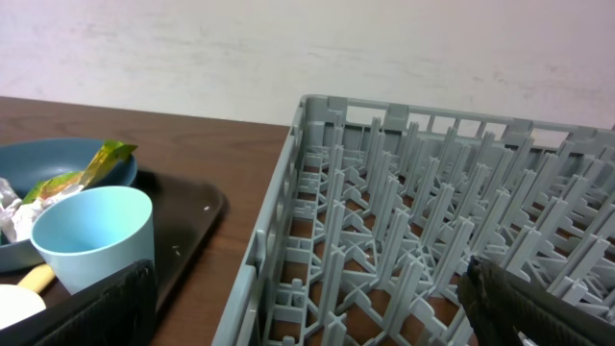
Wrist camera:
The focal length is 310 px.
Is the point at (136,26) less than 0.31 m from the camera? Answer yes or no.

no

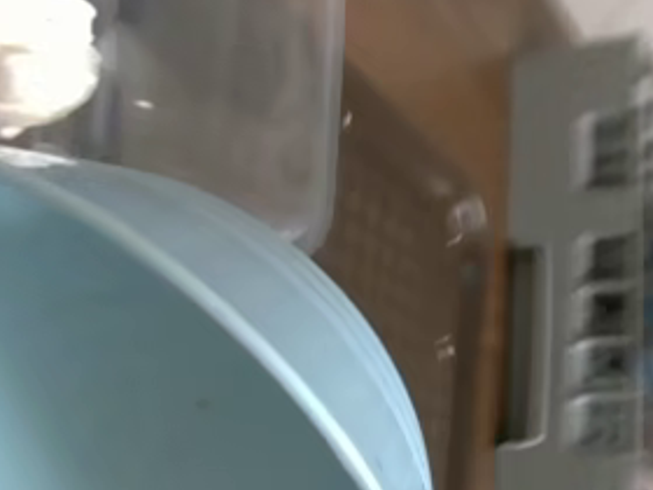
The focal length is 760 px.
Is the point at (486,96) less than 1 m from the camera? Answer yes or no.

yes

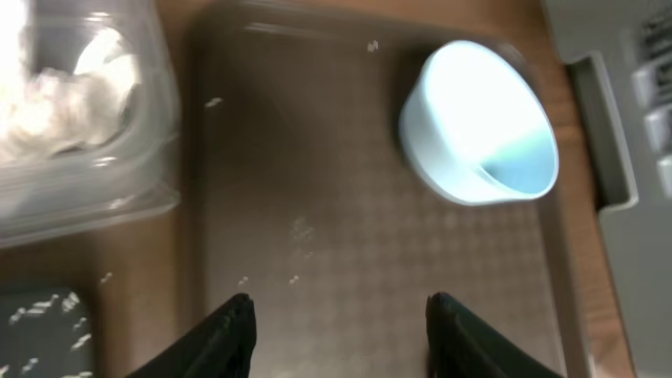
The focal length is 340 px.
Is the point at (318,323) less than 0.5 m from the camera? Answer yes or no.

yes

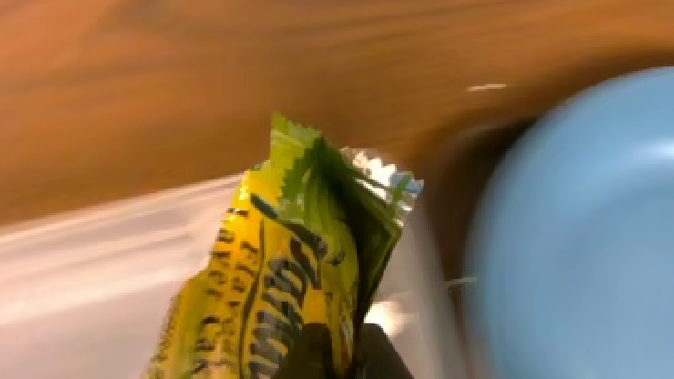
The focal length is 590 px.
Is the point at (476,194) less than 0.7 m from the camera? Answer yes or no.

yes

